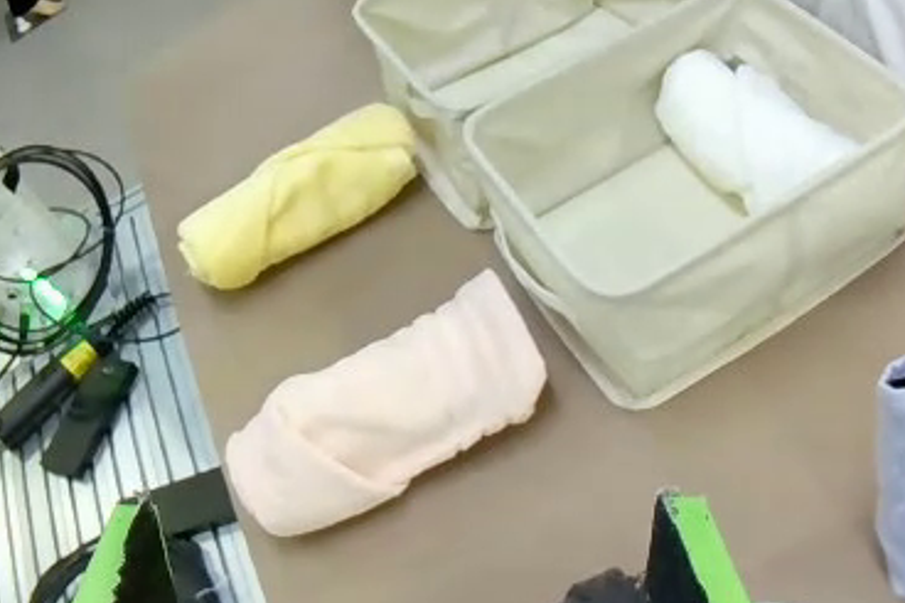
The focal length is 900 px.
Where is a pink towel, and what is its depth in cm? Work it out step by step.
Pixel: (335, 444)
Edges: (237, 495), (530, 335)
Size in the image = √((530 - 237)² + (495 - 335)²) = 334 px
True size ≈ 23.5 cm
Distance from the camera = focal length · true size / size in the image = 900 · 23.5 / 334 = 63.3 cm
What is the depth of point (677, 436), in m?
0.596
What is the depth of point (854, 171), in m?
0.534
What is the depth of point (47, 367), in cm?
98.9
